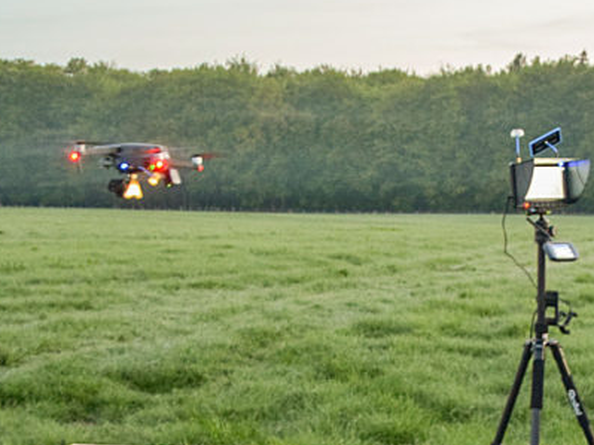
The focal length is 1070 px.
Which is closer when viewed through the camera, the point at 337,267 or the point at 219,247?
the point at 337,267

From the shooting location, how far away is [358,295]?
18454 millimetres

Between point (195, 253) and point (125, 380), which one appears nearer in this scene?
point (125, 380)

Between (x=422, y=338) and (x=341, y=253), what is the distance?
13.2 m

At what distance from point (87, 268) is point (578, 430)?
46.7ft

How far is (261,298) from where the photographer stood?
58.2ft

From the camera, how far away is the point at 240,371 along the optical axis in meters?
11.2

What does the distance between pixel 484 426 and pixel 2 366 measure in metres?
5.40

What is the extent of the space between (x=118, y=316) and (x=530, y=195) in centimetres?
1141

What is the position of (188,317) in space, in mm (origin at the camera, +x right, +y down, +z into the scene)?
(-1521, 1343, 15190)

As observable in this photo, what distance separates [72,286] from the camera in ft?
59.9

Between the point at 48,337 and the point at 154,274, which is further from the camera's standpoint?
the point at 154,274

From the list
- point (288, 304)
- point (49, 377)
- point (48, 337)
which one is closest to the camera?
point (49, 377)

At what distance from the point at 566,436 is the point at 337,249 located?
66.3 ft

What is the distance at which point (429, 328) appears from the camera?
14209 millimetres

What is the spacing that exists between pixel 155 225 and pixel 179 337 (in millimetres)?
28854

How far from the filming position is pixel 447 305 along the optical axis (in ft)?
55.7

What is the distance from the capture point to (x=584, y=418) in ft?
13.7

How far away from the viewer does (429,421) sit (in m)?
8.96

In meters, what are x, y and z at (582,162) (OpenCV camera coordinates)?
(1.13, -0.24, 4.19)

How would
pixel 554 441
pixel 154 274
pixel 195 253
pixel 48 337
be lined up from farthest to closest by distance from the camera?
pixel 195 253
pixel 154 274
pixel 48 337
pixel 554 441

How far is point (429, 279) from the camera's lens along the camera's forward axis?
869 inches

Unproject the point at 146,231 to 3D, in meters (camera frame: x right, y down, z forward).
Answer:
(-4.94, 0.31, 35.90)
